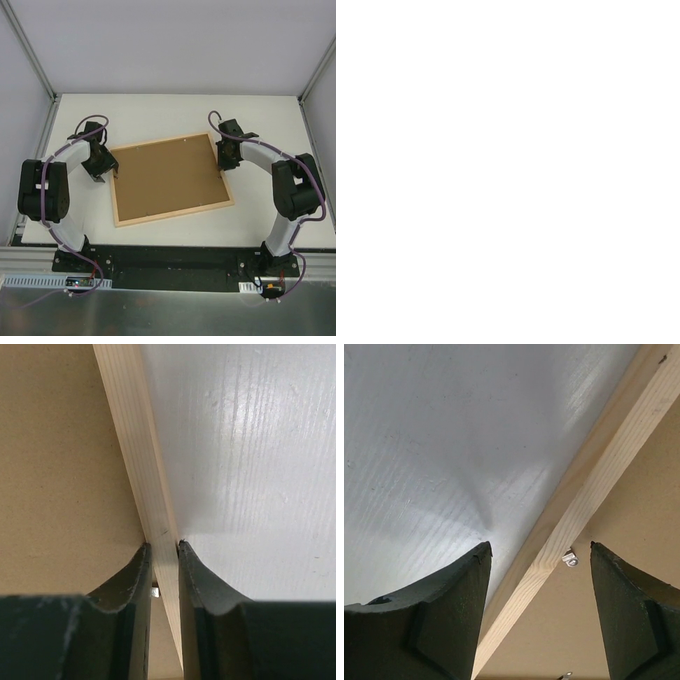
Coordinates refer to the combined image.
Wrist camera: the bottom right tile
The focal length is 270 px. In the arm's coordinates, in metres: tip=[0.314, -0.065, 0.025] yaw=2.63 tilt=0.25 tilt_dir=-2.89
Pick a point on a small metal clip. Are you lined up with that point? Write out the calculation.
Small metal clip: pixel (569, 559)
Going straight down, the gripper lands at: (538, 550)
Gap right in the picture ≈ 0.021 m
Gap up in the picture ≈ -0.018 m
Picture right, in the arm's axes = (cos(yaw), sin(yaw)) = (cos(2.63), sin(2.63)) = (-0.872, 0.490)
Picture up, in the arm's axes = (-sin(yaw), cos(yaw)) = (-0.490, -0.872)
Move = gap right × picture right + gap up × picture up = 0.021 × (-0.872, 0.490) + (-0.018) × (-0.490, -0.872) = (-0.009, 0.026) m
Goal = tip + move = (0.314, -0.065) + (-0.009, 0.026) = (0.305, -0.039) m
Length of the move = √((-0.009)² + 0.026²) = 0.028 m
Lined up (within 0.02 m)? 0.028 ≥ 0.02, so no
